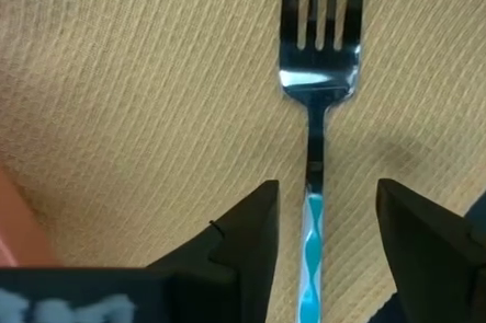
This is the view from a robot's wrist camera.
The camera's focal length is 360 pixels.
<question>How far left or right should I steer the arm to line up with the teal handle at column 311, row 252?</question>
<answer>Left: 5 mm</answer>
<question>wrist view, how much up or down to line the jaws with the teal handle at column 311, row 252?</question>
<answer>Down: 23 mm</answer>
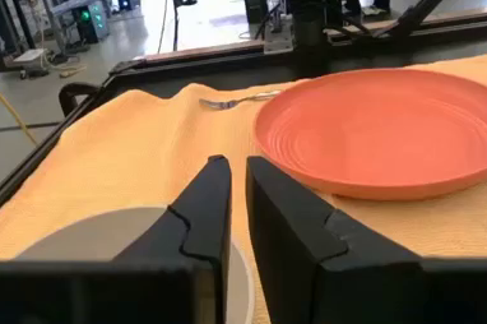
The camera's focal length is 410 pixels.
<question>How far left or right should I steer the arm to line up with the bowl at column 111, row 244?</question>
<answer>Left: 78 mm</answer>
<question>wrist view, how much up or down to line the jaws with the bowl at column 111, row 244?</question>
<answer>Down: 145 mm</answer>
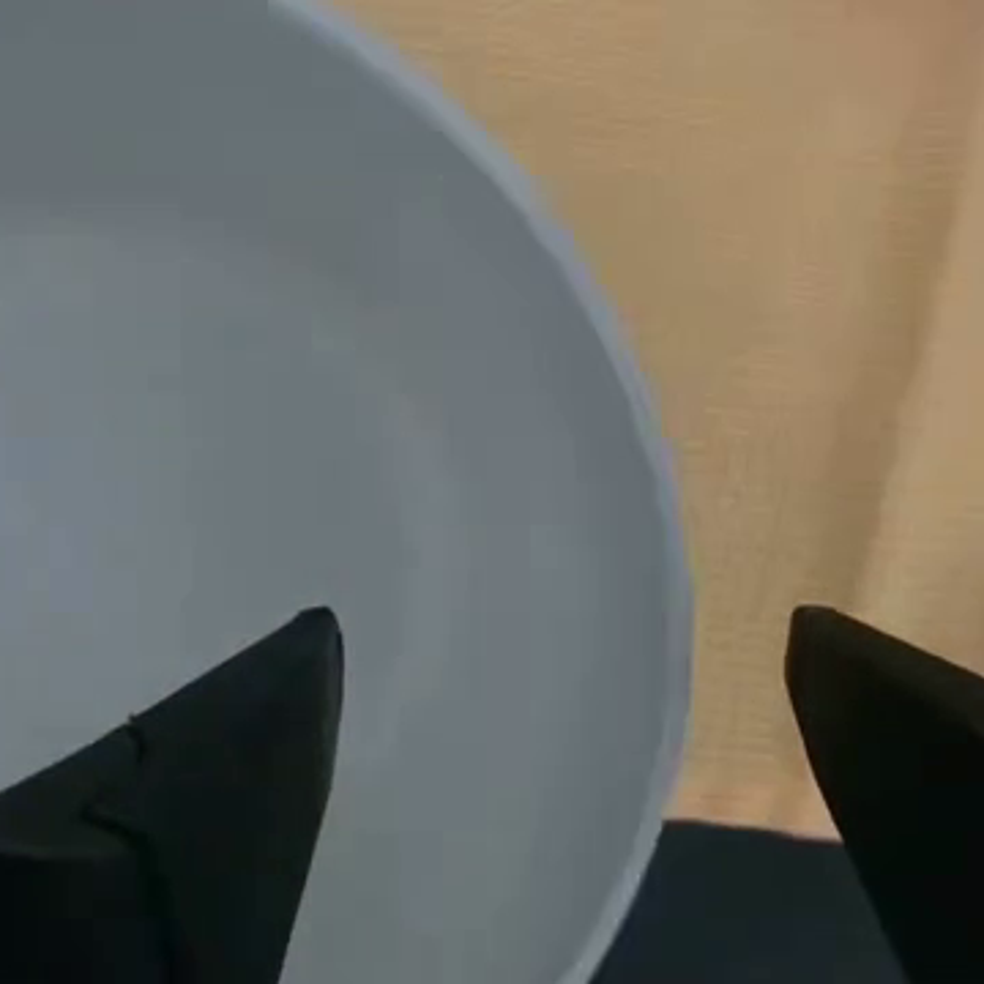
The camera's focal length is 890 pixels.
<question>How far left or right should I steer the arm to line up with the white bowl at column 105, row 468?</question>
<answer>Left: 81 mm</answer>
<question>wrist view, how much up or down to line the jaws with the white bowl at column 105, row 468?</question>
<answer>Up: 6 mm</answer>
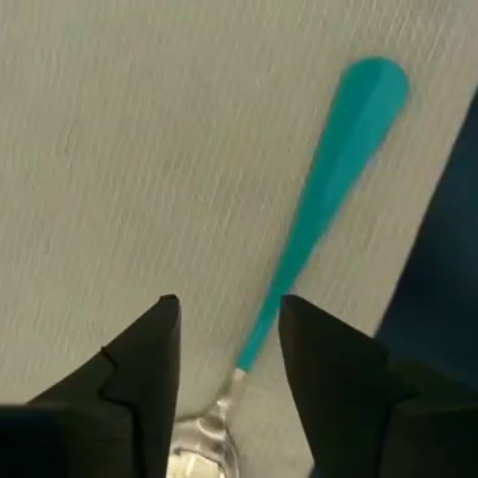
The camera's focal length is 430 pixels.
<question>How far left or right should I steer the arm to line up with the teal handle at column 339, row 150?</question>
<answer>Right: 37 mm</answer>
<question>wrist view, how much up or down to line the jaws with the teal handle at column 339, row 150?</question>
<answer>Up: 36 mm</answer>
